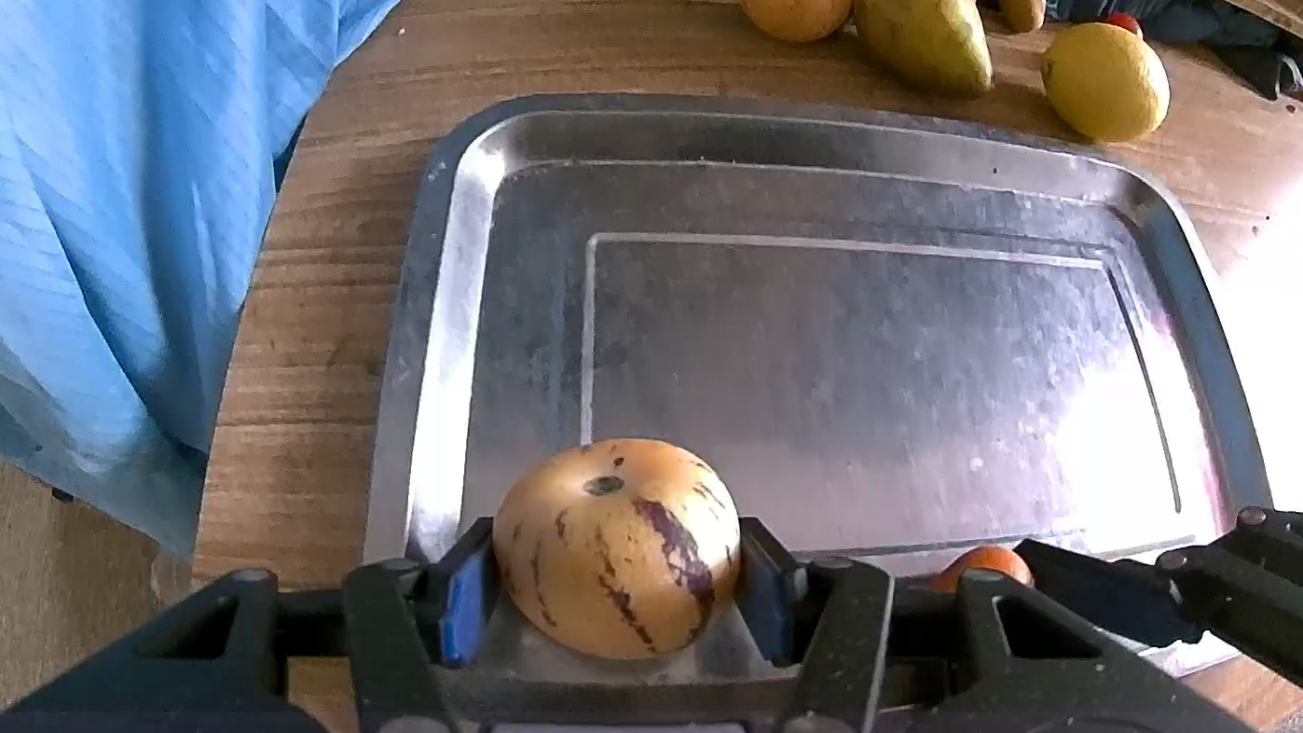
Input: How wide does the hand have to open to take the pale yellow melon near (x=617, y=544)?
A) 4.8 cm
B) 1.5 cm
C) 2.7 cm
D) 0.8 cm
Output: A
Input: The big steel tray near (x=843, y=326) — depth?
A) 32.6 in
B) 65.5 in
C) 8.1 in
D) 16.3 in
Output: C
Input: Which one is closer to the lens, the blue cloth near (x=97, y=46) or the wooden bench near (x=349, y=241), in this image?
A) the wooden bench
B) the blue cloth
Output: B
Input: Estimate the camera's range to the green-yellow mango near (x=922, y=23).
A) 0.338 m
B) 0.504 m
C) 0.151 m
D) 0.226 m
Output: D
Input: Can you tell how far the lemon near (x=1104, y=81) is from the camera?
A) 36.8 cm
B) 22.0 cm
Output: B
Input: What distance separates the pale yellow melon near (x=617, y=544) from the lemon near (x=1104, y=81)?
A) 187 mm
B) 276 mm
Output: B
